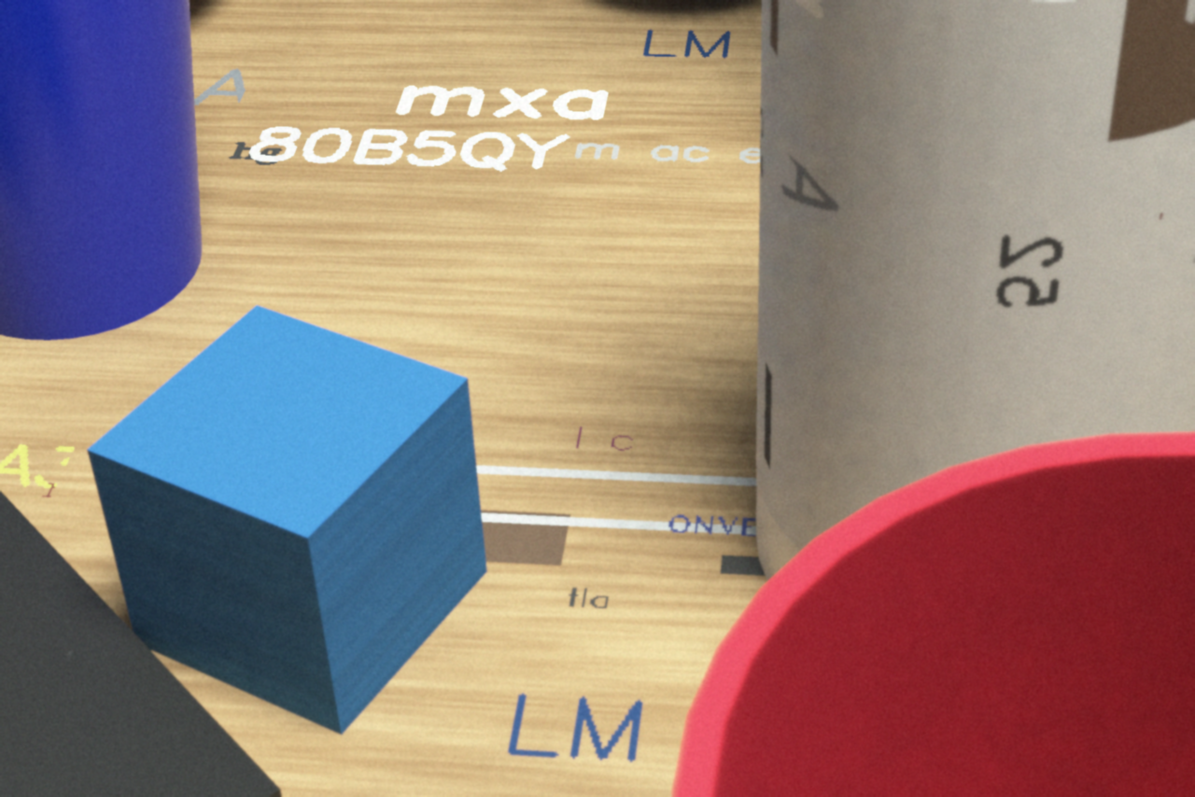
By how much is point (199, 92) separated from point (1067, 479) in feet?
0.998

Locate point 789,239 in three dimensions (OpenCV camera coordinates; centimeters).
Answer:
(2.6, -2.1, 27.9)

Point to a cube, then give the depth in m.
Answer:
(294, 513), 0.283 m

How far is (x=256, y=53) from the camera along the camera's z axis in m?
0.464

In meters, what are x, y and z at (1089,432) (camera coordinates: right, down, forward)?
(0.066, 0.005, 0.277)

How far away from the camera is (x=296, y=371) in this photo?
12.13 inches

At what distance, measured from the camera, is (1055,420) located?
274 mm

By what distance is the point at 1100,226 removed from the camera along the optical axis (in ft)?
0.838

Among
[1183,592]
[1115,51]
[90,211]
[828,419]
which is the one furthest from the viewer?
[90,211]

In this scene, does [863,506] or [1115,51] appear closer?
[1115,51]

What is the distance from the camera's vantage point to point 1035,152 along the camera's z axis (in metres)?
0.248

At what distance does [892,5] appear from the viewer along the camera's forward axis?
0.797 feet

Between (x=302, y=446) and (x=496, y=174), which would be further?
(x=496, y=174)

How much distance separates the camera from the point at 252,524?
28.5 cm

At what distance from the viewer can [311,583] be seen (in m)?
0.285

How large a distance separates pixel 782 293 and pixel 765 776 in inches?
4.60

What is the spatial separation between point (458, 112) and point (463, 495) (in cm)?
14.7

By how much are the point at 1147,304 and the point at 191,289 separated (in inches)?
7.68
